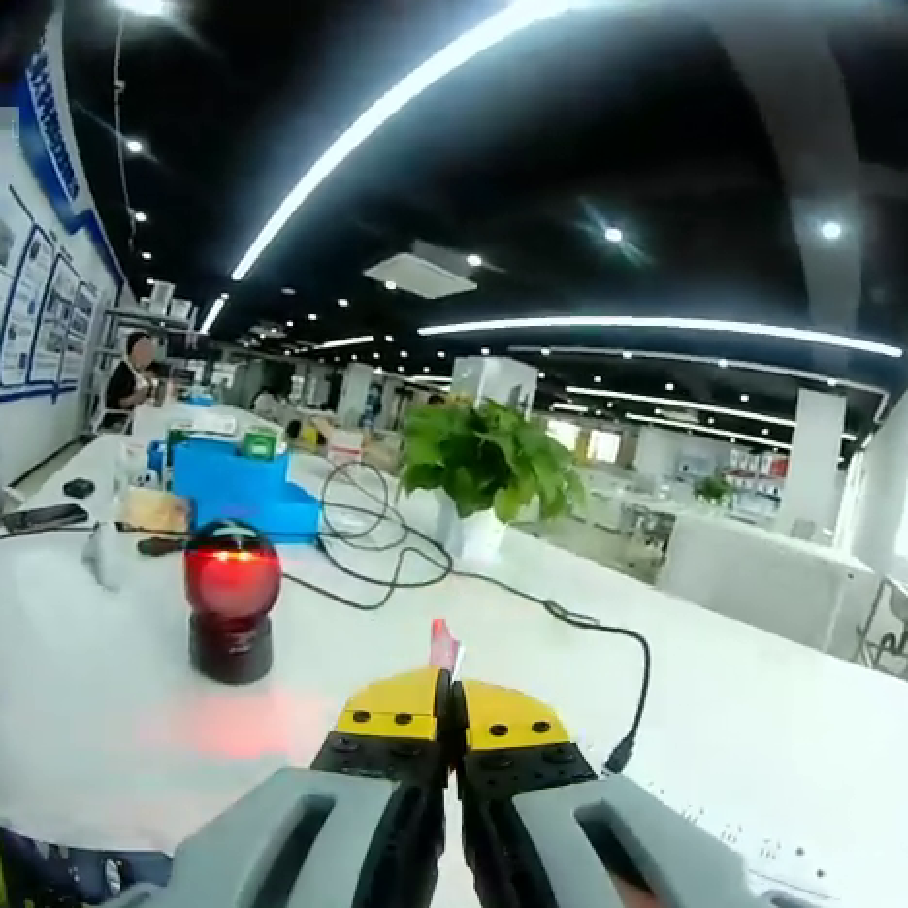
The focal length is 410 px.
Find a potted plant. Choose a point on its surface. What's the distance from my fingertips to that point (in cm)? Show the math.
Where the fingertips would meet: at (504, 645), depth ≈ 12.8 cm
Potted plant: at (486, 460), depth ≈ 70.8 cm
Ahead = object depth - fingertip depth = 70.8 - 12.8 = 58.0 cm
Right of the fingertips ≈ 1.6 cm
Down from the fingertips ≈ -8.4 cm
Straight-line distance = √(ahead² + right² + down²) = √(58.0² + 1.6² + (-8.4)²) = 58.6 cm
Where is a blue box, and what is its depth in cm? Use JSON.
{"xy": [243, 487], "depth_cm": 53.9}
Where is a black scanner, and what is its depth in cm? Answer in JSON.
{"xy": [231, 600], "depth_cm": 27.9}
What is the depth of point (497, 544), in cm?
82.2
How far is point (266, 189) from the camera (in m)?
2.588
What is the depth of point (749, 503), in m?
4.002
